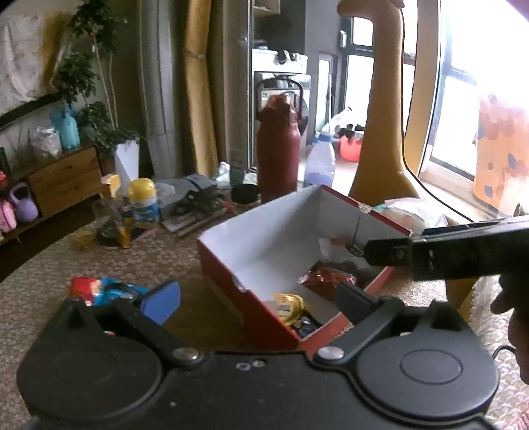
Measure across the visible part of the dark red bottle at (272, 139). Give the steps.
True span ≈ 9.6 cm
Edge pixels: (256, 139), (300, 141)
Span in pixels = sqrt((300 - 256)^2 + (141 - 139)^2) = 44 px
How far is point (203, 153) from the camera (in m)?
1.60
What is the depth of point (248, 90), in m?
1.37
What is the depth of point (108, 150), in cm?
127.7
